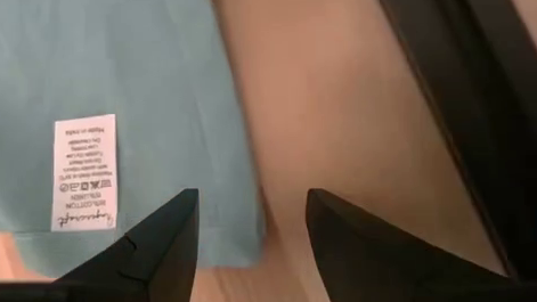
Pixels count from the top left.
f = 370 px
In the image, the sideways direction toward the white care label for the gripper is left.
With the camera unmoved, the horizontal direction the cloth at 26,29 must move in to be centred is right.
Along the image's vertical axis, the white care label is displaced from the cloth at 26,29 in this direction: down.
